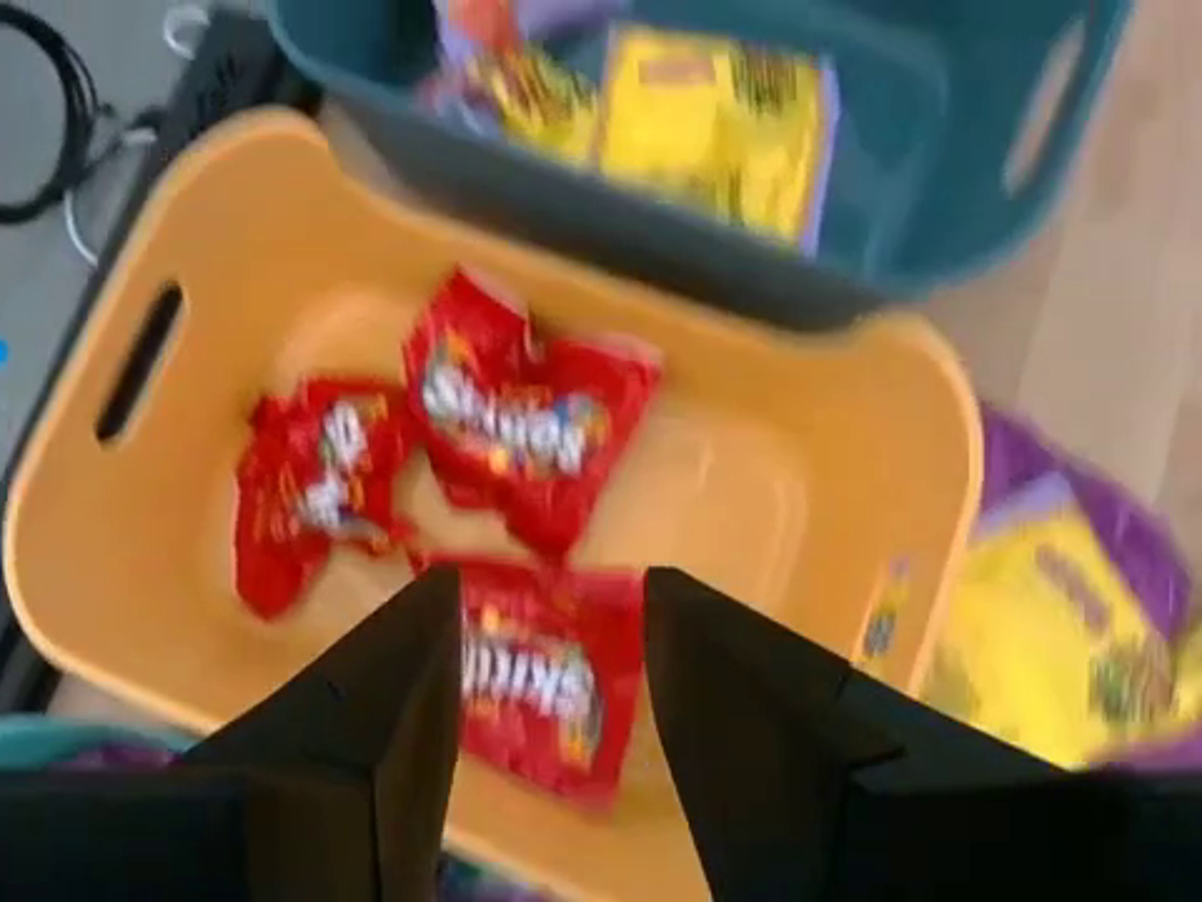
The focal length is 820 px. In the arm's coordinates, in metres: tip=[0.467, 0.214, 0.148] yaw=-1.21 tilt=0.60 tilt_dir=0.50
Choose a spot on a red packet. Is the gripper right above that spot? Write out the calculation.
Red packet: at (329, 449)
Going straight down, the gripper lands at: (576, 632)
Offset right in the image: about -0.073 m
Offset up in the image: about 0.055 m
Image right, in the arm's axes = (cos(yaw), sin(yaw)) = (cos(-1.21), sin(-1.21)) = (0.353, -0.936)
Image up, in the arm's axes = (-sin(yaw), cos(yaw)) = (0.936, 0.353)
Move = offset right * image right + offset up * image up = -0.073 * (0.353, -0.936) + 0.055 * (0.936, 0.353) = (0.026, 0.088) m
New position = tip + move = (0.467, 0.214) + (0.026, 0.088) = (0.493, 0.302) m
Distance to move = sqrt(0.026^2 + 0.088^2) = 0.092 m
Lined up (within 0.02 m)? 0.092 >= 0.02, so no
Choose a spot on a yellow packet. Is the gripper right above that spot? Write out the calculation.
Yellow packet: at (719, 108)
Going straight down, the gripper lands at: (576, 632)
Offset right in the image: about 0.050 m
Offset up in the image: about 0.164 m
Image right, in the arm's axes = (cos(yaw), sin(yaw)) = (cos(-1.21), sin(-1.21)) = (0.353, -0.936)
Image up, in the arm's axes = (-sin(yaw), cos(yaw)) = (0.936, 0.353)
Move = offset right * image right + offset up * image up = 0.050 * (0.353, -0.936) + 0.164 * (0.936, 0.353) = (0.171, 0.011) m
New position = tip + move = (0.467, 0.214) + (0.171, 0.011) = (0.638, 0.225) m
Distance to move = sqrt(0.171^2 + 0.011^2) = 0.171 m
Lined up (within 0.02 m)? 0.171 >= 0.02, so no
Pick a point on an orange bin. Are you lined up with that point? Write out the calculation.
Orange bin: at (792, 489)
Going straight down, the gripper lands at: (576, 632)
Offset right in the image: about 0.067 m
Offset up in the image: about 0.043 m
Image right, in the arm's axes = (cos(yaw), sin(yaw)) = (cos(-1.21), sin(-1.21)) = (0.353, -0.936)
Image up, in the arm's axes = (-sin(yaw), cos(yaw)) = (0.936, 0.353)
Move = offset right * image right + offset up * image up = 0.067 * (0.353, -0.936) + 0.043 * (0.936, 0.353) = (0.064, -0.048) m
New position = tip + move = (0.467, 0.214) + (0.064, -0.048) = (0.531, 0.166) m
Distance to move = sqrt(0.064^2 + (-0.048)^2) = 0.080 m
Lined up (within 0.02 m)? 0.080 >= 0.02, so no
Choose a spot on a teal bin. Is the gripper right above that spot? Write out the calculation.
Teal bin: at (942, 61)
Going straight down, the gripper lands at: (576, 632)
Offset right in the image: about 0.125 m
Offset up in the image: about 0.182 m
Image right, in the arm's axes = (cos(yaw), sin(yaw)) = (cos(-1.21), sin(-1.21)) = (0.353, -0.936)
Image up, in the arm's axes = (-sin(yaw), cos(yaw)) = (0.936, 0.353)
Move = offset right * image right + offset up * image up = 0.125 * (0.353, -0.936) + 0.182 * (0.936, 0.353) = (0.214, -0.053) m
New position = tip + move = (0.467, 0.214) + (0.214, -0.053) = (0.681, 0.161) m
Distance to move = sqrt(0.214^2 + (-0.053)^2) = 0.220 m
Lined up (within 0.02 m)? 0.220 >= 0.02, so no
